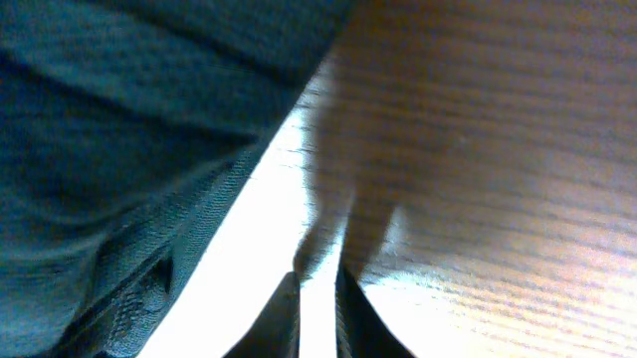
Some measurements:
Sideways and up-down adjustment to point the claw at the shirt at 118,149?

5.2 cm to the left; 4.3 cm up

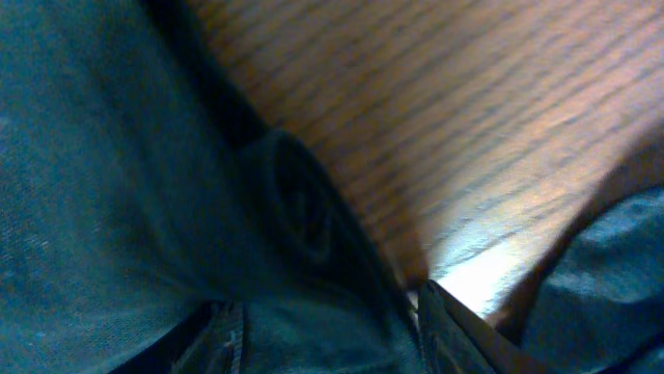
Sideways and up-down adjustment to point the claw at the dark cloth at 105,187?

5.8 cm to the left; 3.4 cm up

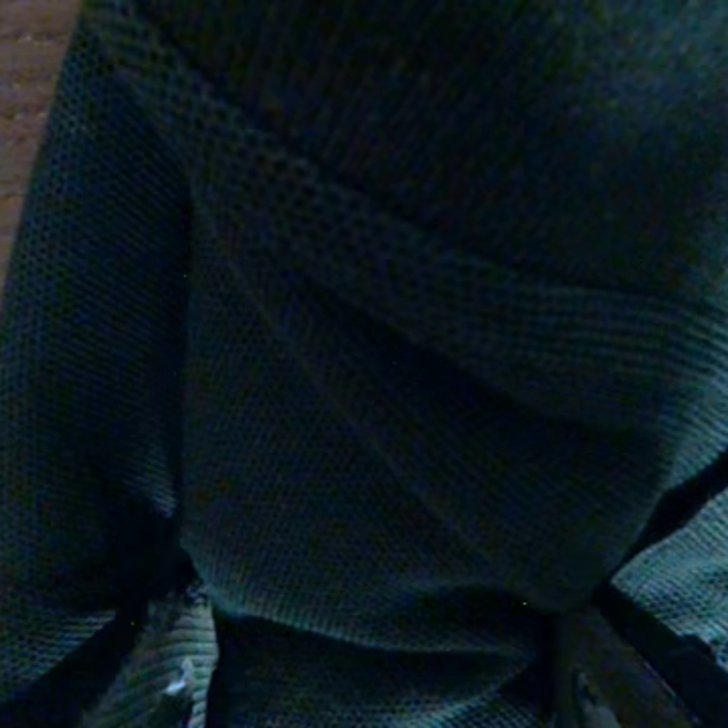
Sideways and up-down adjustment to point the claw at the black shirt at 496,241?

1.3 cm to the right; 5.4 cm up

